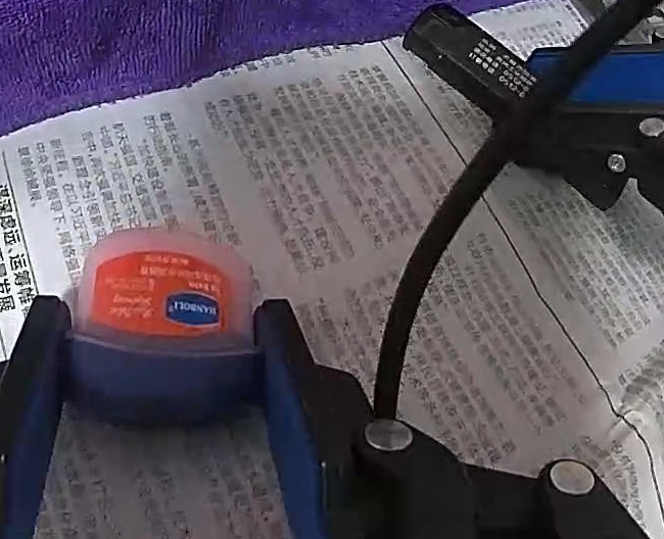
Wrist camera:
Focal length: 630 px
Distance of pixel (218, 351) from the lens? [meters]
about 0.107 m
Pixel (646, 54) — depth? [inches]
about 6.2 in
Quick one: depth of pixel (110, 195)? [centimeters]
about 13.6 cm
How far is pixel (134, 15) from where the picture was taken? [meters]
about 0.126 m
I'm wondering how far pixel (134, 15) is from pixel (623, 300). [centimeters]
about 14.6 cm
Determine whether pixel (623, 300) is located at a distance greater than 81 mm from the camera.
yes
